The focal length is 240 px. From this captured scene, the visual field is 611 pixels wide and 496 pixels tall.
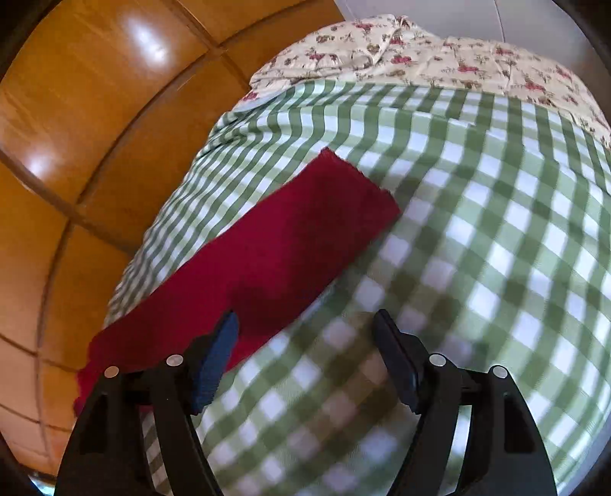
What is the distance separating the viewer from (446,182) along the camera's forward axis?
0.139 metres

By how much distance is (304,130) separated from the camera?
233 millimetres

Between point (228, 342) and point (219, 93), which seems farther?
point (219, 93)

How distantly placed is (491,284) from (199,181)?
0.362 meters

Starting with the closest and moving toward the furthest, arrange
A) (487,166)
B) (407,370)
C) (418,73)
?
(407,370) < (487,166) < (418,73)

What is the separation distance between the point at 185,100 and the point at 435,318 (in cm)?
47.8

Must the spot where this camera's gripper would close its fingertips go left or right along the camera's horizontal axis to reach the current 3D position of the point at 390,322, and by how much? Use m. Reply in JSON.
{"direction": "right", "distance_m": 0.039}

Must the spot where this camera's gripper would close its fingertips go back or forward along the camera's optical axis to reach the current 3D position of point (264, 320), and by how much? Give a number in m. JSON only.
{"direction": "forward", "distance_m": 0.037}

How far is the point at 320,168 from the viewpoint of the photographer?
7.84 inches

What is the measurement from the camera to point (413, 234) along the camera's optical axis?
5.53 inches

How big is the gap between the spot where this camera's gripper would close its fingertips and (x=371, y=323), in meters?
0.037

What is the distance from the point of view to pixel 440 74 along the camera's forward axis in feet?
0.677

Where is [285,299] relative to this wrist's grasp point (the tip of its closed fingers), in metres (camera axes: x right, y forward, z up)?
(-0.015, 0.037, 0.005)

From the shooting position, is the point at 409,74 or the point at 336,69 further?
the point at 336,69

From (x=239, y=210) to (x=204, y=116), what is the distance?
277mm

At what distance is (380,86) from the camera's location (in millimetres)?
240

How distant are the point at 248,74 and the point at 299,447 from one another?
22.15 inches

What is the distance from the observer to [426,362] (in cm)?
7.4

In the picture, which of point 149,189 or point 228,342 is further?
point 149,189

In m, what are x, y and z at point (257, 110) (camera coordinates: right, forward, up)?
(-0.079, 0.328, 0.236)

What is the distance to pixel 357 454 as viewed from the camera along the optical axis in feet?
0.309

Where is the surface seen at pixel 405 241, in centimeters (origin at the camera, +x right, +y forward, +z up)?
(6.4, 14.1, 0.9)

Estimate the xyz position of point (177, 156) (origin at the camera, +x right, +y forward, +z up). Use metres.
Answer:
(-0.239, 0.366, 0.185)

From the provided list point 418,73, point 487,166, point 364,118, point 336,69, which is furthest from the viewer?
point 336,69

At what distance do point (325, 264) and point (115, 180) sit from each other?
402mm

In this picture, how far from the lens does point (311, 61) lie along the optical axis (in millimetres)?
302

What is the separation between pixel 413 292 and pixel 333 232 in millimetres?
72
